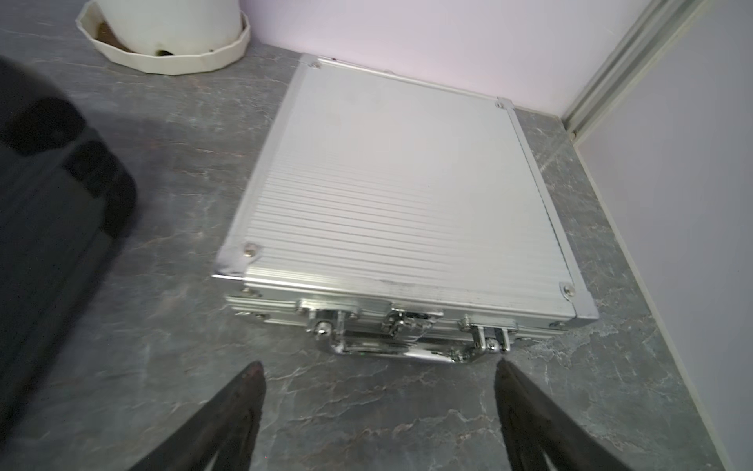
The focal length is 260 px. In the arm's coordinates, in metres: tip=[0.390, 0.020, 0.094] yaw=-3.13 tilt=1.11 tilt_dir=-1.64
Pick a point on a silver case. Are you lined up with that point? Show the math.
Silver case: pixel (395, 244)
Where the gripper would land, going straight down: (356, 405)
Gap right in the image ≈ 0.013 m
Gap up in the image ≈ 0.068 m
Image right, in the arm's axes = (cos(yaw), sin(yaw)) = (cos(-3.13), sin(-3.13)) = (-1.000, -0.012)
Image up, in the arm's axes = (-sin(yaw), cos(yaw)) = (0.012, -1.000)
Move = gap right · image right + gap up · image up = 0.013 · (-1.000, -0.012) + 0.068 · (0.012, -1.000) = (-0.012, -0.068) m
New position = tip + move = (0.390, 0.020) + (-0.012, -0.068) = (0.378, -0.048) m
Distance to move = √((-0.012)² + (-0.068)²) = 0.069 m
Lined up (within 0.02 m)? 0.069 ≥ 0.02, so no
